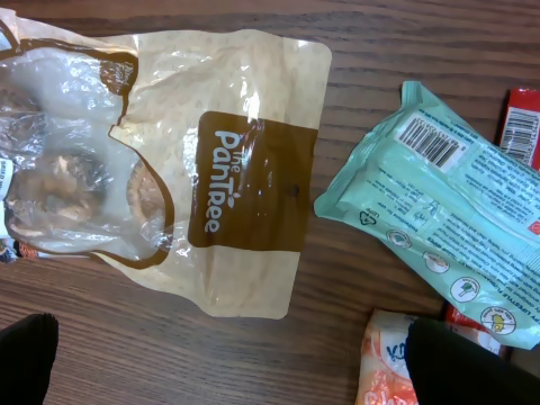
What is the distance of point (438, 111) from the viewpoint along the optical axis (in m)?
0.180

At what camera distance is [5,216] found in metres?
0.185

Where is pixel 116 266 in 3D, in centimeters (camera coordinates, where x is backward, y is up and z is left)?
(-21.4, -3.9, 9.4)

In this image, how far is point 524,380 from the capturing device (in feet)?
0.216

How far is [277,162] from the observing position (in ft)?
0.634

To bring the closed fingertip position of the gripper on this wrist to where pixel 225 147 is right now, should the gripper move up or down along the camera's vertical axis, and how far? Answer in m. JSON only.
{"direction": "up", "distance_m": 0.062}

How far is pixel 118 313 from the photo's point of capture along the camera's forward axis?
22.4 centimetres

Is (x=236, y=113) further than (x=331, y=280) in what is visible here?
No

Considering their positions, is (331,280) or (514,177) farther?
(331,280)

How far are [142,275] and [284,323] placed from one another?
0.291ft

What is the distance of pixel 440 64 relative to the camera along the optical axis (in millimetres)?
195

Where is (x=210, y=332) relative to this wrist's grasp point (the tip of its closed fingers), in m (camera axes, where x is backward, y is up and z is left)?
(-0.129, -0.046, 0.027)

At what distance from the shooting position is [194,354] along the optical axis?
0.742ft

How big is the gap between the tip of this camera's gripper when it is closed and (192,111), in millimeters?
119

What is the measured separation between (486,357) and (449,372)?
0.034 feet

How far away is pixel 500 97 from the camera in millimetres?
197

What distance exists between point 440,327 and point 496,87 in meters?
0.159

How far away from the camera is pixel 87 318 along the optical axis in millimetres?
225

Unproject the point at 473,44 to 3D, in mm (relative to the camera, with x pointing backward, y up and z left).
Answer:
(-193, 80, -102)

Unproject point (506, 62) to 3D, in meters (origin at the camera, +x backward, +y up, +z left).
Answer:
(-0.194, 0.070, -0.118)

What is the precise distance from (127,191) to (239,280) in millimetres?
78

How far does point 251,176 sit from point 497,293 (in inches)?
4.97

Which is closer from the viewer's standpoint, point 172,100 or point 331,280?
point 172,100

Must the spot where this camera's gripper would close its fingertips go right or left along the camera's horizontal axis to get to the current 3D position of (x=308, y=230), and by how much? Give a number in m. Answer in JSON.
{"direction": "right", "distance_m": 0.031}

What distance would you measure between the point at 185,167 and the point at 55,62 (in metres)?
0.091
